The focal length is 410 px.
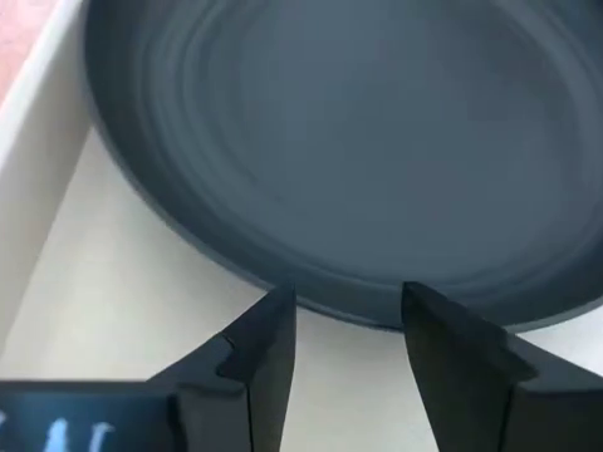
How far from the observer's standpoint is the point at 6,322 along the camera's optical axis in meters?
0.14

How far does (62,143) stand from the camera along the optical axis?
16.2cm

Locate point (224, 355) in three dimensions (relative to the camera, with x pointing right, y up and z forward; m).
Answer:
(-0.012, -0.021, 0.065)

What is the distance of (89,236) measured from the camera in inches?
6.07

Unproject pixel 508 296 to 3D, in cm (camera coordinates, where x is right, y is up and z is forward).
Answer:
(7.5, -2.6, 14.4)

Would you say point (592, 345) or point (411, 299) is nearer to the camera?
point (411, 299)

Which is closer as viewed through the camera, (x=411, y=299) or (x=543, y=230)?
(x=411, y=299)

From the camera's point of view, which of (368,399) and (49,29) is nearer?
(368,399)

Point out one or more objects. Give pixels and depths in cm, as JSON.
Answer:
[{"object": "tray floor", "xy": [92, 313], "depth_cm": 14.2}]

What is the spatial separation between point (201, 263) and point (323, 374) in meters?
0.06

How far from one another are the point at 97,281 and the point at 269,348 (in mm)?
103

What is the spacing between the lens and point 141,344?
13.9 centimetres

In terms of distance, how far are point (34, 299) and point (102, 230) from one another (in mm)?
33

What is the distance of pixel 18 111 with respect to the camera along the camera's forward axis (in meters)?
0.15

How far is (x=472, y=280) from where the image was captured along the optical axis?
0.486 ft

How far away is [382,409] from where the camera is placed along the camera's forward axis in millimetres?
137

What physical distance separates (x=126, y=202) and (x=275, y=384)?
115 mm

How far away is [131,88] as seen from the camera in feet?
0.52
